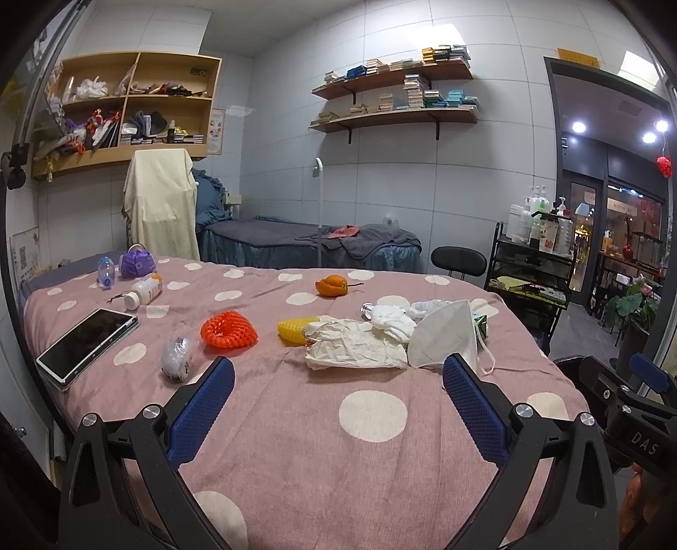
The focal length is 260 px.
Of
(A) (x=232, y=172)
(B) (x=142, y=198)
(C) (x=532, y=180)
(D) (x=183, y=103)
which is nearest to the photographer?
(C) (x=532, y=180)

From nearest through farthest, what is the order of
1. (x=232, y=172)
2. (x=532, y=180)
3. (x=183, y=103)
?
(x=532, y=180)
(x=183, y=103)
(x=232, y=172)

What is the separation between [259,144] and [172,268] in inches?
88.45

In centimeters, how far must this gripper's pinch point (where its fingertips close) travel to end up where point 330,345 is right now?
17.8

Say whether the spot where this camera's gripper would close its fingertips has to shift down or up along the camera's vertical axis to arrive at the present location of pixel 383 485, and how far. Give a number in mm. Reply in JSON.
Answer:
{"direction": "down", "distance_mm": 122}

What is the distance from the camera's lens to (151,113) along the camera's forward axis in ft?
4.051

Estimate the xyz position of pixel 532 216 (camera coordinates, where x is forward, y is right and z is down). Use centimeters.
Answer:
(76.6, 72.8, -25.5)

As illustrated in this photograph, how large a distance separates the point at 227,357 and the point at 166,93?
200.5 cm

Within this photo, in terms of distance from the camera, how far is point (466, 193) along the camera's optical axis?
130.9 centimetres

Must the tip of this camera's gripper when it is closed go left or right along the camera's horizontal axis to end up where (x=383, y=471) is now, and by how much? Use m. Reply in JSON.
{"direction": "right", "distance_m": 0.035}

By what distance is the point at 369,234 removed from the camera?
1.192 meters

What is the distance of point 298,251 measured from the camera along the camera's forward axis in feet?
3.926

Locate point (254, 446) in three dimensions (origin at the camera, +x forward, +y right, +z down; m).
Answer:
(0.194, -0.077, 0.148)

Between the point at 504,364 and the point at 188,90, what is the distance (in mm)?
2268

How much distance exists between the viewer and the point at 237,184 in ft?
9.158

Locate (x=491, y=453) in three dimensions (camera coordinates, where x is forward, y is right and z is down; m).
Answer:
(0.061, 0.050, 0.056)

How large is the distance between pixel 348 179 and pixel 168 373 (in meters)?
1.824

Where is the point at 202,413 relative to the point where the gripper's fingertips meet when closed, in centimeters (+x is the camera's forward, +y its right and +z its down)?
(-5.3, -5.1, 1.3)

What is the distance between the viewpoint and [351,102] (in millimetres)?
1641

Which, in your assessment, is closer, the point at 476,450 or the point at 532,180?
the point at 476,450

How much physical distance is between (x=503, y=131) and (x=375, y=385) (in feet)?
4.970

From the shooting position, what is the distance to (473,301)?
495mm

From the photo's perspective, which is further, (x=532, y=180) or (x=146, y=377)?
(x=532, y=180)

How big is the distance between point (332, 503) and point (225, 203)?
115.14 inches

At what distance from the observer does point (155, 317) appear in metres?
0.453

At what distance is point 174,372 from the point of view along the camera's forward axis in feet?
0.864
